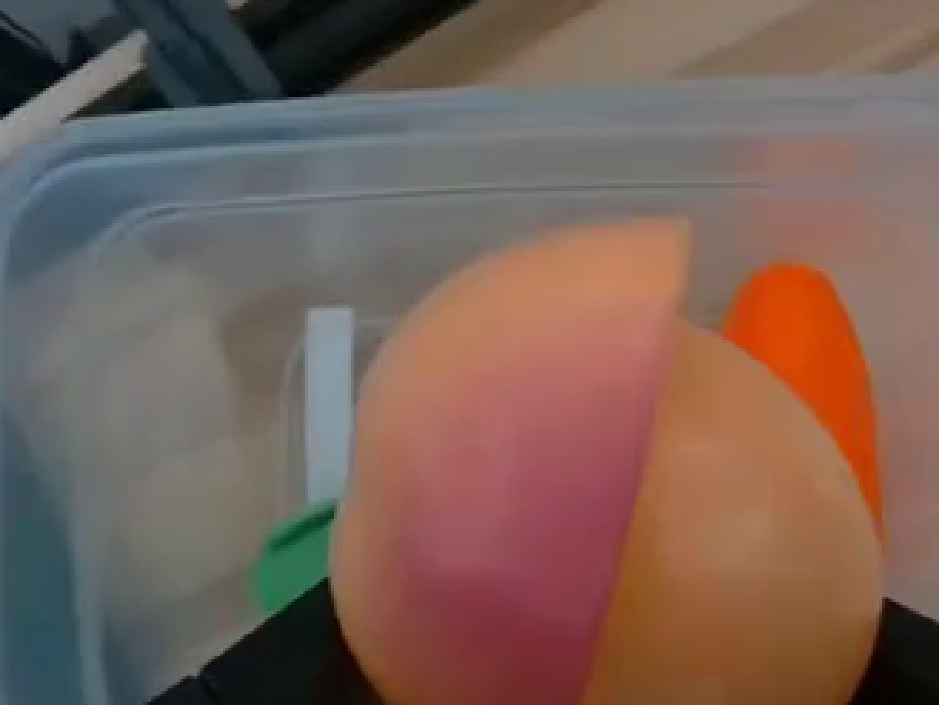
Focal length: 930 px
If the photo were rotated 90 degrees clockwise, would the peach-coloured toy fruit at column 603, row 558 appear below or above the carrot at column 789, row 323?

Above

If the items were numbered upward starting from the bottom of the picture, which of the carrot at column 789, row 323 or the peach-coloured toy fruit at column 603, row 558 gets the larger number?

The carrot

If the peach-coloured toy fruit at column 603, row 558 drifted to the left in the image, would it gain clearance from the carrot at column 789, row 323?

Yes

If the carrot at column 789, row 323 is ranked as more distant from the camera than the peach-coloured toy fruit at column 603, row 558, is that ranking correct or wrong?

Correct

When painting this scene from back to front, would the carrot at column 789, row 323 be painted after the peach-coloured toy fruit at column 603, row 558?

No

